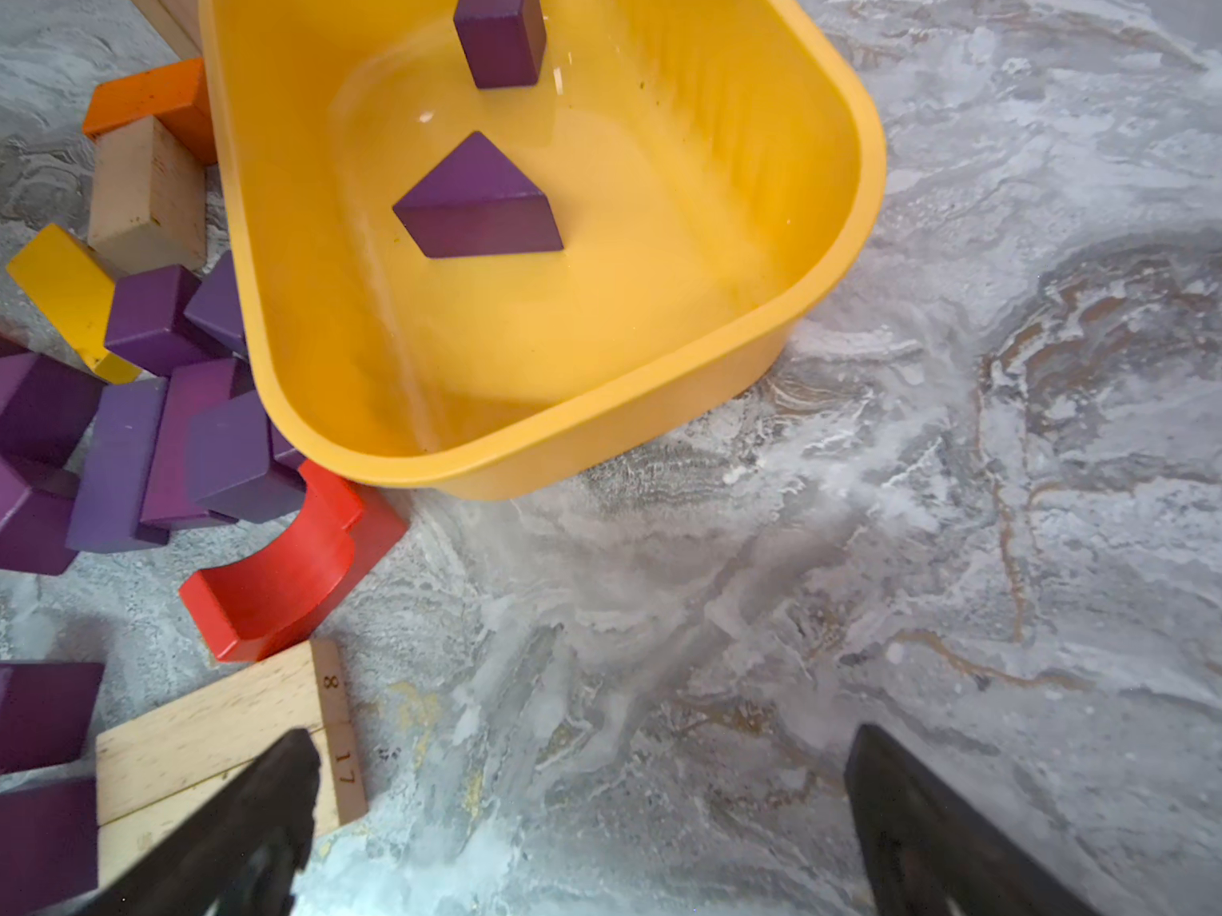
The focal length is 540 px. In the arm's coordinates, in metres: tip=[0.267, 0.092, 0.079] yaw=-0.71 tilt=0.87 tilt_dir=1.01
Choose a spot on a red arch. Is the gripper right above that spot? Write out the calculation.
Red arch: pixel (294, 563)
Going straight down, the gripper lands at: (616, 735)
Gap right in the picture ≈ -0.105 m
Gap up in the picture ≈ 0.047 m
Picture right, in the arm's axes = (cos(yaw), sin(yaw)) = (cos(-0.71), sin(-0.71)) = (0.758, -0.652)
Picture up, in the arm's axes = (-sin(yaw), cos(yaw)) = (0.652, 0.758)
Move = gap right × picture right + gap up × picture up = -0.105 × (0.758, -0.652) + 0.047 × (0.652, 0.758) = (-0.049, 0.104) m
Target = tip + move = (0.267, 0.092) + (-0.049, 0.104) = (0.218, 0.196) m
Distance to move = √((-0.049)² + 0.104²) = 0.115 m
Lined up (within 0.02 m)? 0.115 ≥ 0.02, so no
